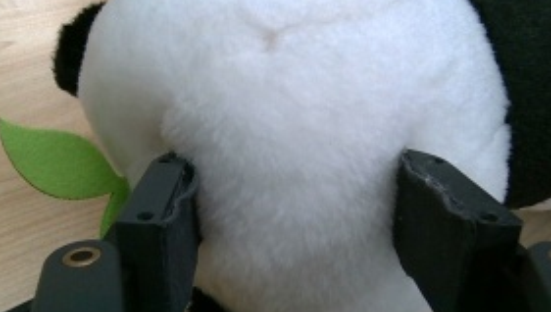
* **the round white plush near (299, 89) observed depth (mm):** 90
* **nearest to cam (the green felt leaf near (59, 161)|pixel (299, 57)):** pixel (299, 57)
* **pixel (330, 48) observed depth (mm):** 94
